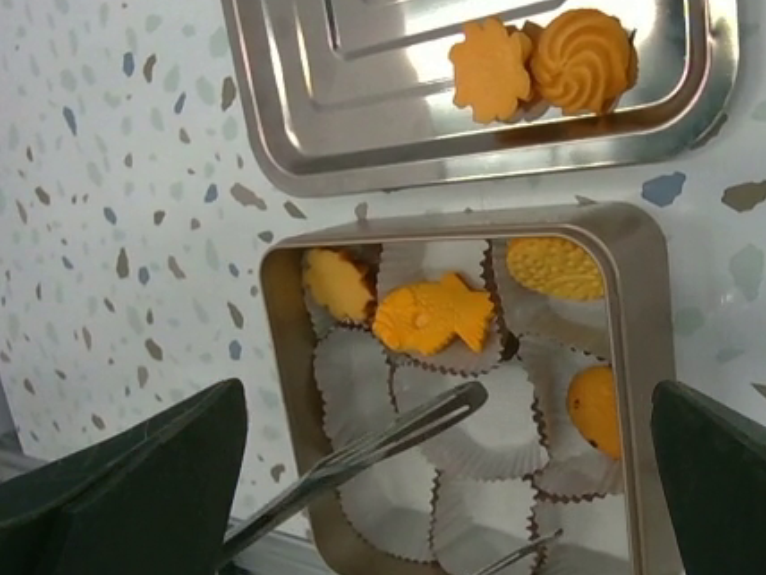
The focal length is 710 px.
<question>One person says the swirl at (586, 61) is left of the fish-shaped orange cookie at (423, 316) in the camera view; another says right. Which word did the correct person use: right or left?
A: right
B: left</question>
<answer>A</answer>
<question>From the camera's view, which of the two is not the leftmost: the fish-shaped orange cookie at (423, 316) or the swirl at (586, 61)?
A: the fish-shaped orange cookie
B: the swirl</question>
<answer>B</answer>
